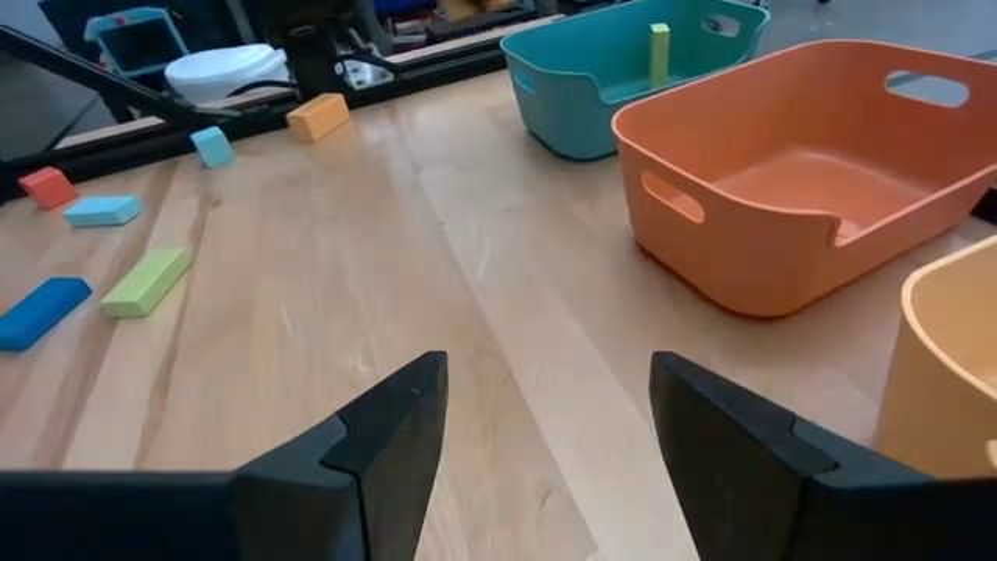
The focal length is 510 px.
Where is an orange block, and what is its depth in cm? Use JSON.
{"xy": [320, 116], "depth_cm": 54.3}
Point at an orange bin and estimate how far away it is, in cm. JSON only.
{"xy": [801, 170], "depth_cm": 36.4}
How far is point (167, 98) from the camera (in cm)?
53.6
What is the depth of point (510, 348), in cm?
27.9
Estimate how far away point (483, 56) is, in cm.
63.4
